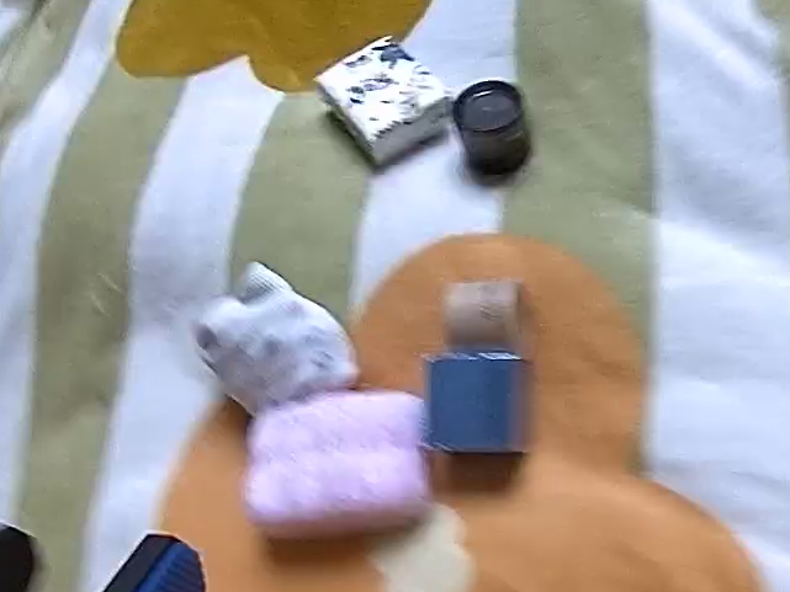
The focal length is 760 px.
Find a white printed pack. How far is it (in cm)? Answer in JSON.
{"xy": [382, 100], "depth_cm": 35.6}
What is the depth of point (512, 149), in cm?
34.4
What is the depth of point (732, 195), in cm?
33.2
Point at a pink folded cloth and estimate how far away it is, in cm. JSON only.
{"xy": [335, 463], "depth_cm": 29.3}
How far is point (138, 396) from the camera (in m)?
0.370
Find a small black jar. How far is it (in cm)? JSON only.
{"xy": [492, 123], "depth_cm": 33.7}
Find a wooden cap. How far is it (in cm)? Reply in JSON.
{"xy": [481, 313], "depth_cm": 30.2}
